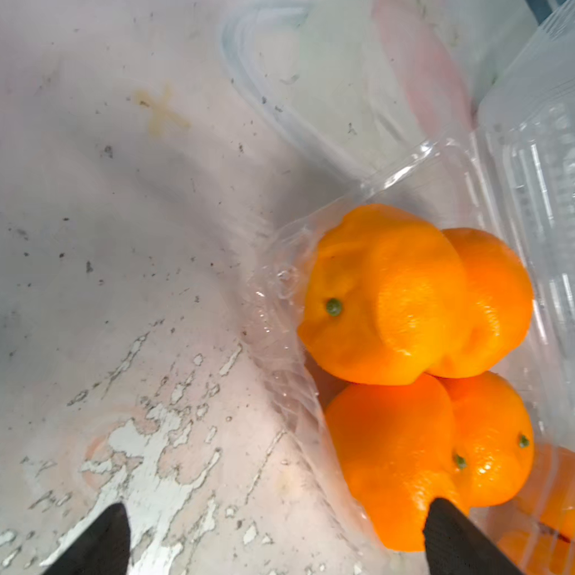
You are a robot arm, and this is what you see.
Prompt: Tell me how wide the orange at (385, 291) is. Measure in centimetres.
Response: Approximately 6.7cm

